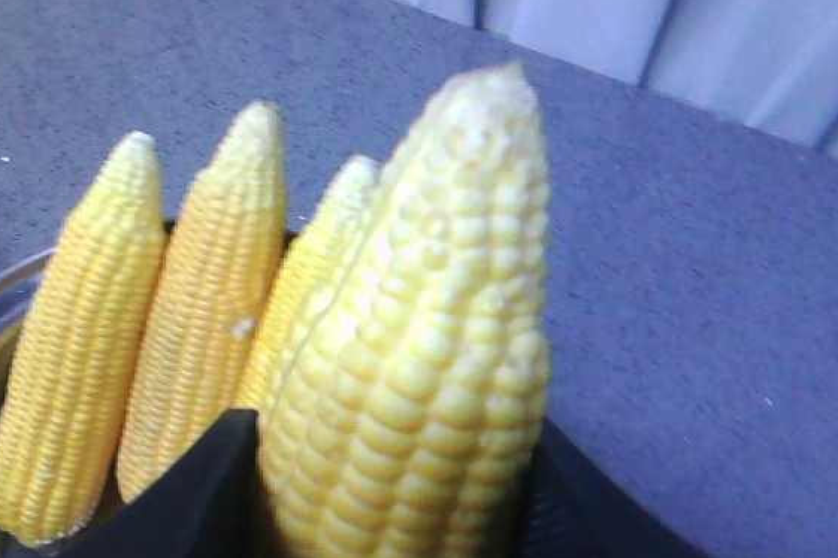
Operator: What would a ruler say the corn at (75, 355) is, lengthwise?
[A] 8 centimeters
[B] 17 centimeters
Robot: B
